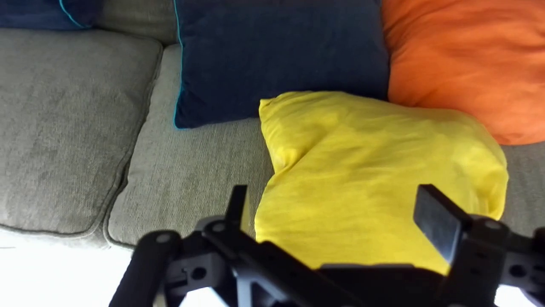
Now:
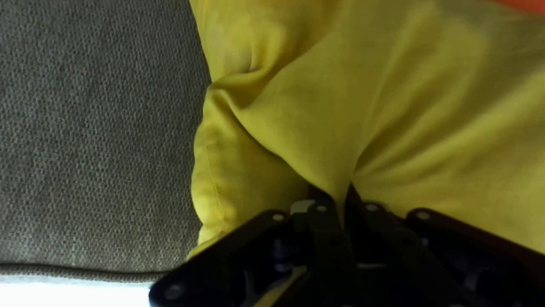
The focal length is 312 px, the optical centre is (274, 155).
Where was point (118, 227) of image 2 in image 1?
hidden
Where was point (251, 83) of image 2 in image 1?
[285, 174]
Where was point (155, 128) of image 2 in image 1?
[254, 191]
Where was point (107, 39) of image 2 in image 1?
[231, 155]
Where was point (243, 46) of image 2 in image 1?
[282, 160]
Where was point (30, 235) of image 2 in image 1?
hidden
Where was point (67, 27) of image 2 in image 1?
[216, 154]
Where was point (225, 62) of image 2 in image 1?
[277, 163]
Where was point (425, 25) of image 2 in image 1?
[350, 142]
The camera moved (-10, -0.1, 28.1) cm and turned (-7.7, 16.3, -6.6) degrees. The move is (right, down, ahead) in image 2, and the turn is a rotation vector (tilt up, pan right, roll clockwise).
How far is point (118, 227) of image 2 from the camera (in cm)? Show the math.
In image 1: hidden, so can't triangulate
Estimated depth ~ 24.7 cm
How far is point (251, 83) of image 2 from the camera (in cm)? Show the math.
In image 1: (285, 174)
Lens distortion: small
With the camera's turn undone = (285, 174) rotated by (7.7, -16.3, 6.6) degrees = (195, 128)
Disparity in x = 195 - 251 = -56 px
Pixels from centre = 195 - 274 = -79 px
Depth = (focal length * move right - pixels from centre * move ahead) / disparity = (312 * (-10) - (-79) * 28.1) / (-56) = (-3120 - (-2219.9)) / (-56) = -900.1 / (-56) = 16.1 cm
